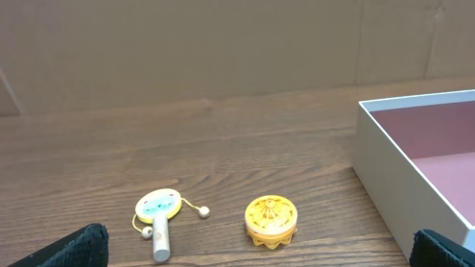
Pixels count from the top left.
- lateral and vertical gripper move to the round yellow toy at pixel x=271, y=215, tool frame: 1.0 centimeters right and 13.7 centimeters down.
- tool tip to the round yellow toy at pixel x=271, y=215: 21.6 centimeters.
